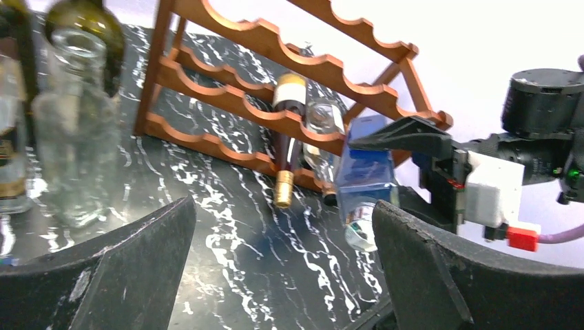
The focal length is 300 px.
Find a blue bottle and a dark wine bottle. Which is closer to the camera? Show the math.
Blue bottle: pixel (363, 178), depth ≈ 33.2 cm
Dark wine bottle: pixel (74, 17), depth ≈ 28.3 cm
Compare the depths: 28.3 < 33.2
Closer to the camera: dark wine bottle
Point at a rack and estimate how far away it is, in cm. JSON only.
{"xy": [374, 96], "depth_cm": 41.5}
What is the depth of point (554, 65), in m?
0.550
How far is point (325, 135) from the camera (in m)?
0.497
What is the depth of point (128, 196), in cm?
42.2
